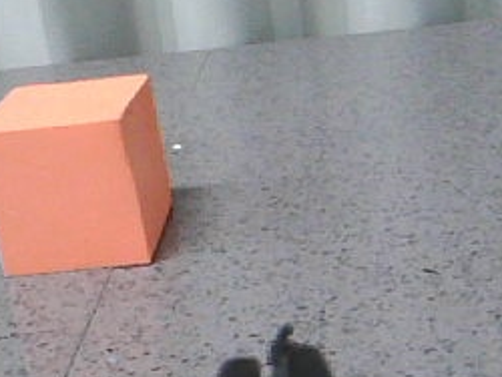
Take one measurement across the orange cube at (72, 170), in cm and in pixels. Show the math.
True size: about 8.1 cm
Endpoints: (64, 83), (83, 268)
Size in the image = sqrt((83 - 64)^2 + (268 - 83)^2) = 186 px
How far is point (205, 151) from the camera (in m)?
0.51
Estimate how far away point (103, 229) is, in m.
0.39
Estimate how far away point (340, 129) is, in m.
0.51
